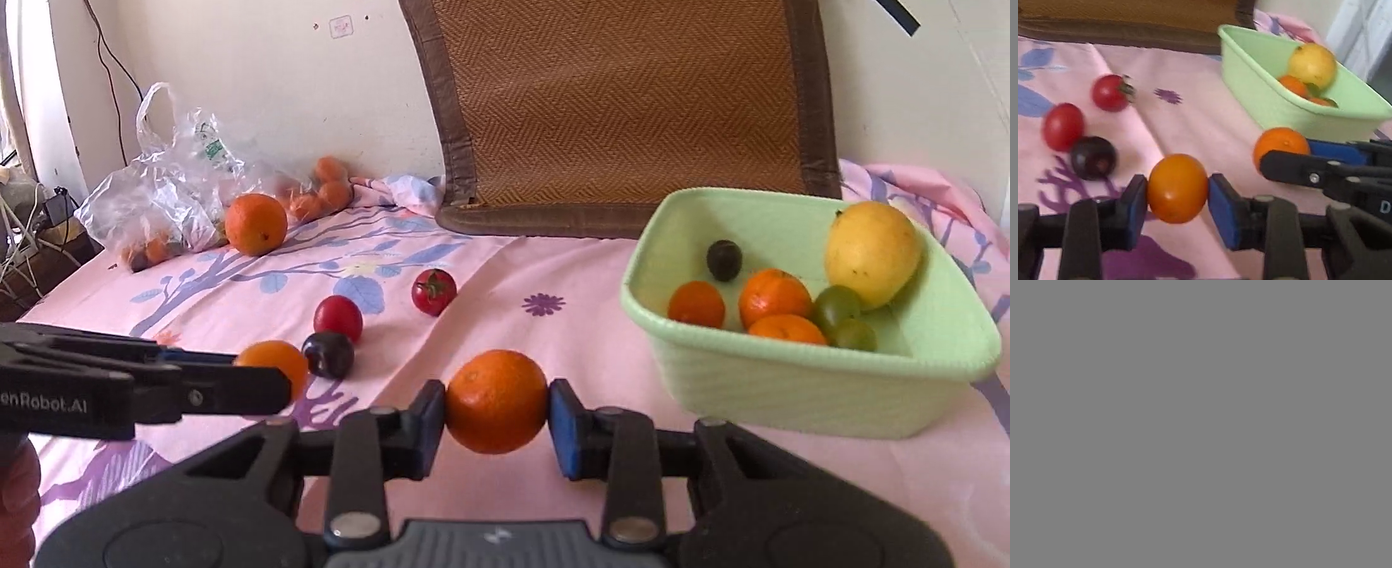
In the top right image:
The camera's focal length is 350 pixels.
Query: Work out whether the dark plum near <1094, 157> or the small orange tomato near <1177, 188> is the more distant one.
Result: dark plum
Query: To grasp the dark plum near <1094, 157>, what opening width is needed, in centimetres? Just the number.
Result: 2.9
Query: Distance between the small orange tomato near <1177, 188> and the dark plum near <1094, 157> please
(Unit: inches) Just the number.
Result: 3.0
